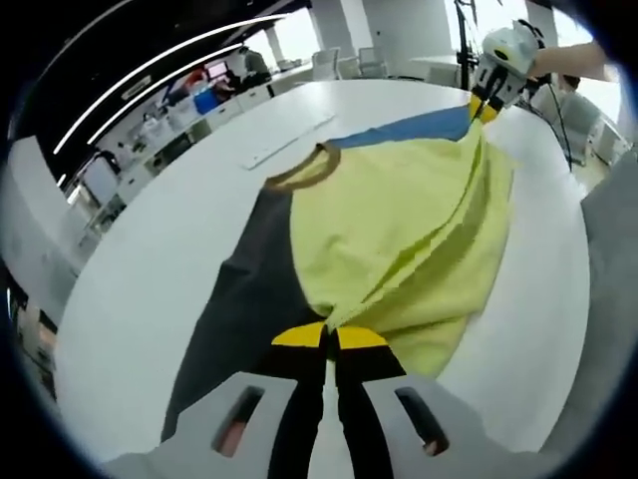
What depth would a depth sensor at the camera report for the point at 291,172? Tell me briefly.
I'd estimate 32.5 centimetres.
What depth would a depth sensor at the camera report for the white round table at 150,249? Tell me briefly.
I'd estimate 31.2 centimetres.
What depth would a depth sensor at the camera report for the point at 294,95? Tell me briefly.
I'd estimate 79.6 centimetres.
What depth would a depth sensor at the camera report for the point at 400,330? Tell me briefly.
I'd estimate 14.4 centimetres.
